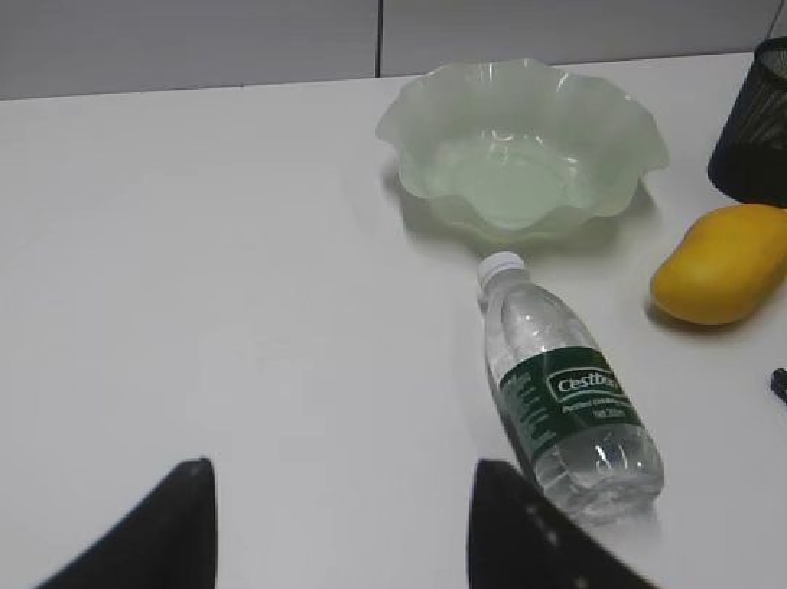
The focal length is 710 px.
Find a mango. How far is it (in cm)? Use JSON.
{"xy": [727, 266], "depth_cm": 43.9}
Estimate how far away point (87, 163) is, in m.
0.617
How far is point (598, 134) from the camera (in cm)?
57.7
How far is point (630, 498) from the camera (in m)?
0.368
